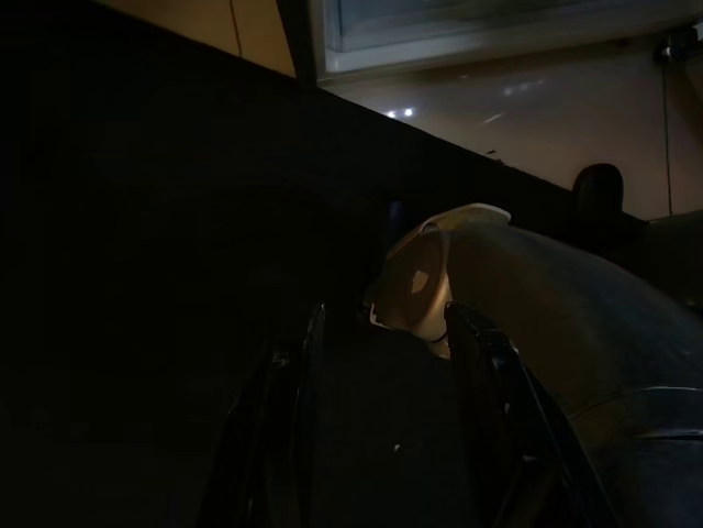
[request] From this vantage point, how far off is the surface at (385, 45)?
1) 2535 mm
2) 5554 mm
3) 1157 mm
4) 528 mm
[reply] 4
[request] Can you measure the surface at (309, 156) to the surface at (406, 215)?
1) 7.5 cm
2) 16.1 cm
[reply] 2
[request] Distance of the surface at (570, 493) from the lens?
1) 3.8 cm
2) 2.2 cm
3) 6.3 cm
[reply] 3
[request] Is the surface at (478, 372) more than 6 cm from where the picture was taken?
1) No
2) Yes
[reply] 2
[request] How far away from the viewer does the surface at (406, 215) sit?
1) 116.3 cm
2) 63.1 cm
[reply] 2
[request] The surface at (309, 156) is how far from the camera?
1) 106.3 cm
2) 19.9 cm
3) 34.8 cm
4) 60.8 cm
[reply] 4
